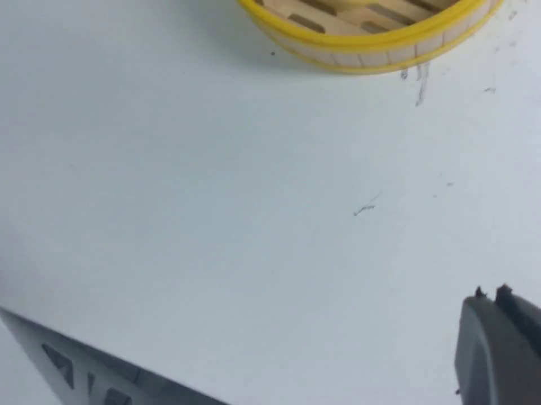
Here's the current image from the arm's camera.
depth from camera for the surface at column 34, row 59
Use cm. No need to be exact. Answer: approx. 46 cm
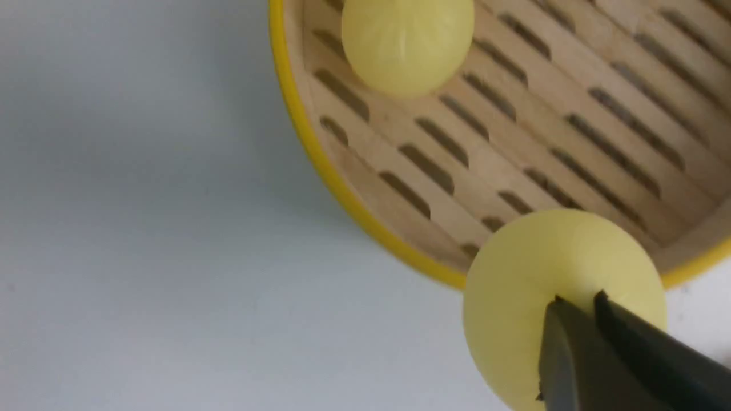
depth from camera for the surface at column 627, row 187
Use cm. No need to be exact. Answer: approx. 22 cm
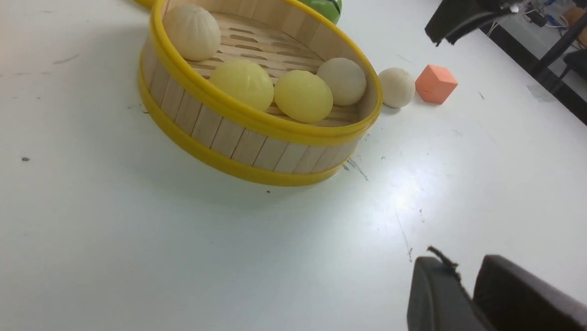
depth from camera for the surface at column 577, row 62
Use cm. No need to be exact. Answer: approx. 104 cm
